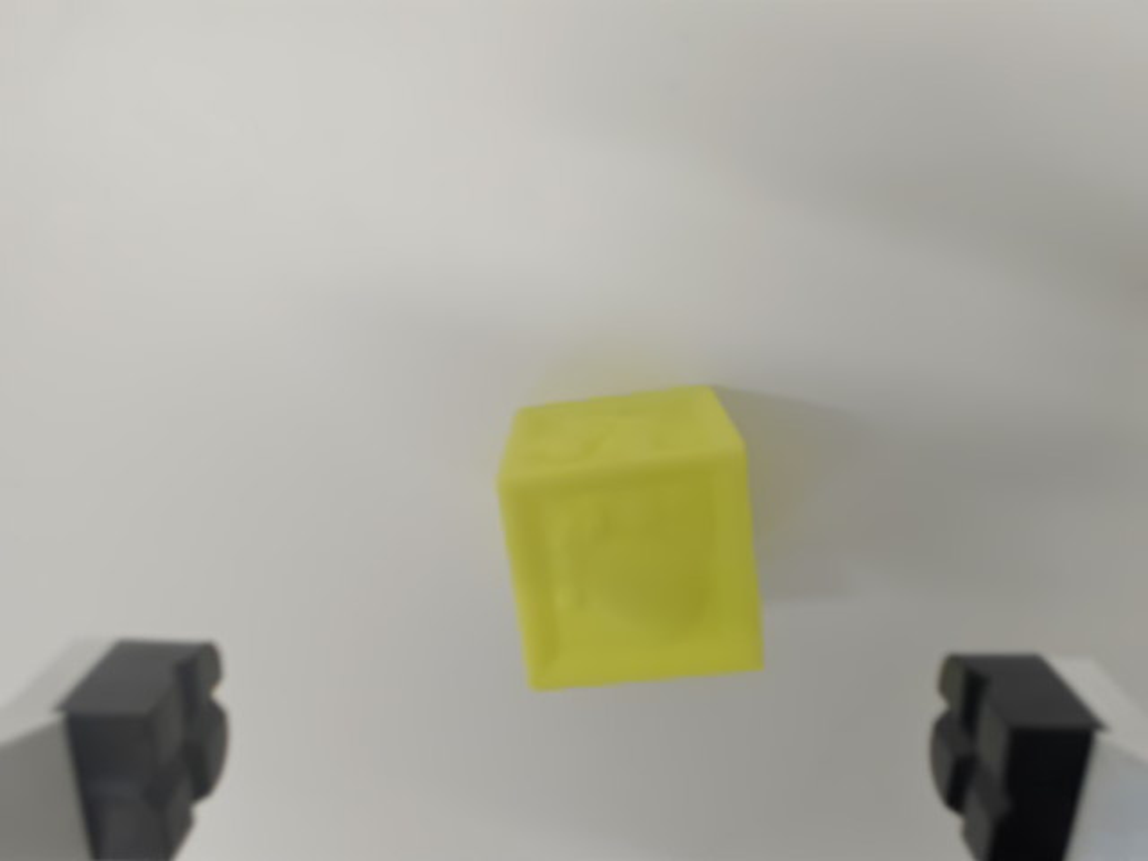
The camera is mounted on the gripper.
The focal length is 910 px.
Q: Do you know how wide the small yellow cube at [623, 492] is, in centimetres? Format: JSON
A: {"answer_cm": 5.3}
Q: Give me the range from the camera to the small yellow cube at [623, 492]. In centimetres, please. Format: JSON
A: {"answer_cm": 19.7}
